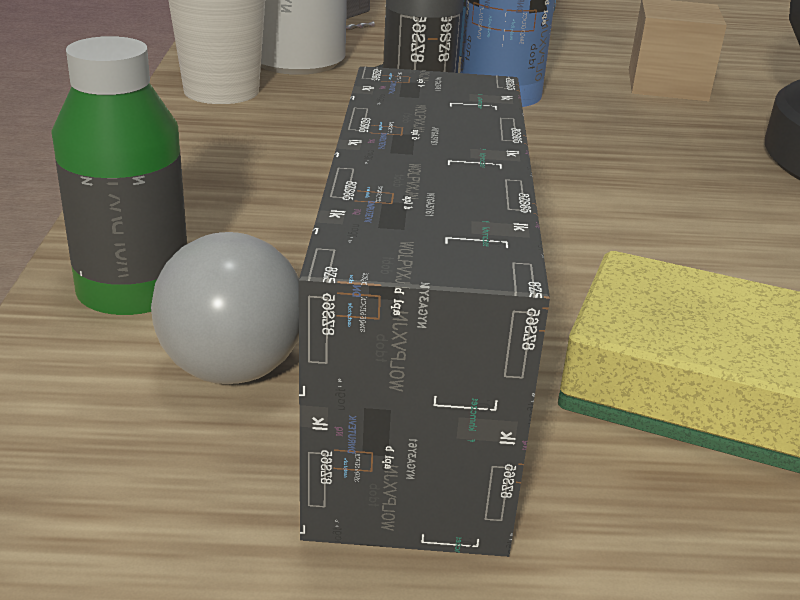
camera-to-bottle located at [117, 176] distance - 0.373 m
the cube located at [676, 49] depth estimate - 0.652 m
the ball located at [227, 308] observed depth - 0.334 m
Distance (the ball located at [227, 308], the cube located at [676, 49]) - 0.437 m
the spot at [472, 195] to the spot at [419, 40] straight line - 0.315 m
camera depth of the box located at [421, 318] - 0.256 m
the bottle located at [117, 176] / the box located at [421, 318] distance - 0.172 m
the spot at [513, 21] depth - 0.606 m
